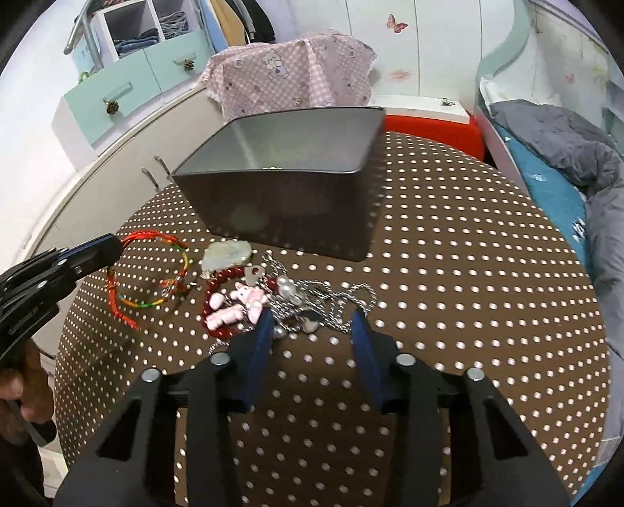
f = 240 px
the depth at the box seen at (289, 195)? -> It's 12.8 cm away.
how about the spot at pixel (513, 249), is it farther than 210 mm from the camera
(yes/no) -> no
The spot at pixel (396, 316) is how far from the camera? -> The depth is 12.8 cm.
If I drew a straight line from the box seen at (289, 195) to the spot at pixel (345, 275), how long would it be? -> I get 6.1 cm.
